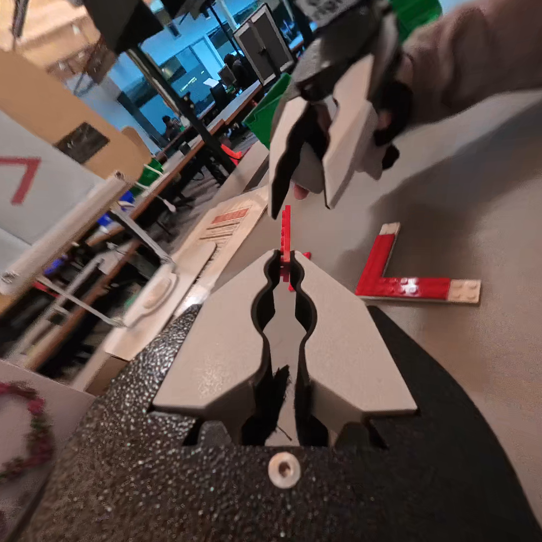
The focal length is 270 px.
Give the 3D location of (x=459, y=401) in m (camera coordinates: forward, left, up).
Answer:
(0.063, -0.046, -0.031)

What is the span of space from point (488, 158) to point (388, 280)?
0.147 m

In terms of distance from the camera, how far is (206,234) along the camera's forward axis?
54.7 cm

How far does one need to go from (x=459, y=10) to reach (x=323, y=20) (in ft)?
0.326

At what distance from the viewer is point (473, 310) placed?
0.520ft

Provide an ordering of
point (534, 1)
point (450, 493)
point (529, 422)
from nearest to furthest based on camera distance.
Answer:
point (450, 493) < point (529, 422) < point (534, 1)

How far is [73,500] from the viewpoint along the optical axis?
4.9 centimetres

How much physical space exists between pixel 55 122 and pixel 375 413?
0.533 m

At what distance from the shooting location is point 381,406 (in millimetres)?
62

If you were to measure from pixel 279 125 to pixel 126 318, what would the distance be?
0.424 metres

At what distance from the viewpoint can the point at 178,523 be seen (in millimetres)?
42

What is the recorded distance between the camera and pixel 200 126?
0.713m

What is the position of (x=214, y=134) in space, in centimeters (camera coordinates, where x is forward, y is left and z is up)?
(217.1, 43.2, 105.0)

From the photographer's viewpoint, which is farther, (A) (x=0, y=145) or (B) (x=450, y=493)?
(A) (x=0, y=145)

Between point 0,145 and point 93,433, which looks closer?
point 93,433

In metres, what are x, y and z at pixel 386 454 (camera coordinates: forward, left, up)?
(0.050, -0.022, -0.035)

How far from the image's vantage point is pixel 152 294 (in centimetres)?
47.7

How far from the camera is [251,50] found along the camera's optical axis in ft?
5.626

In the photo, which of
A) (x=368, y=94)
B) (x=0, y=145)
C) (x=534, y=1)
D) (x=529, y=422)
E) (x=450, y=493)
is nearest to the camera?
(x=450, y=493)

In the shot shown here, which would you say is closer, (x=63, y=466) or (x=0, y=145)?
(x=63, y=466)

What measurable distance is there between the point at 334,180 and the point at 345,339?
111mm

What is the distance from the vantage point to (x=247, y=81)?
472.2cm

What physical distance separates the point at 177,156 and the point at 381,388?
95.95 inches
